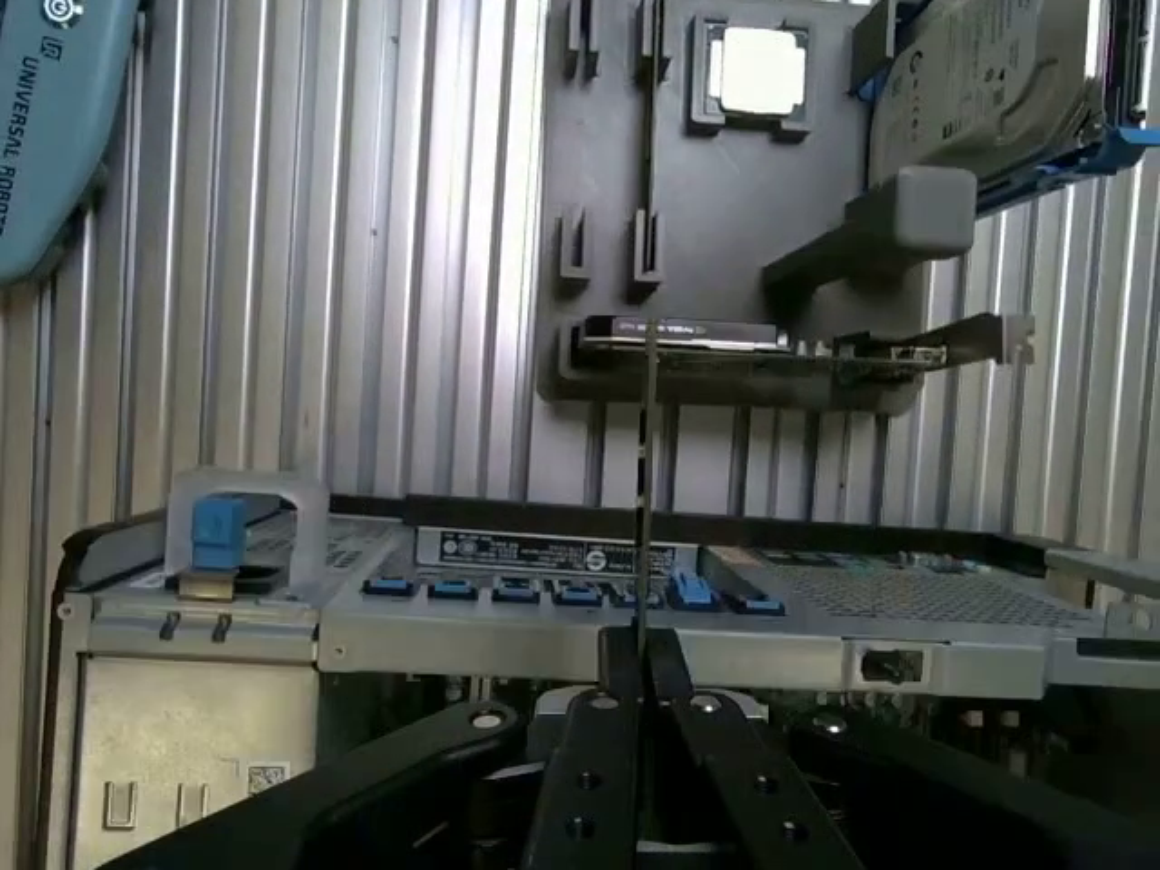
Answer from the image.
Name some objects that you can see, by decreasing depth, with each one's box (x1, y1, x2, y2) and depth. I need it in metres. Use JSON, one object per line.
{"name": "computer processor", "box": [685, 7, 816, 143], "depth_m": 0.359}
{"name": "hard drive", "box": [578, 315, 790, 353], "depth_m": 0.301}
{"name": "computer processor", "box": [868, 0, 1160, 214], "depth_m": 0.261}
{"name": "metal server chassis", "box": [42, 497, 1160, 868], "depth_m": 0.206}

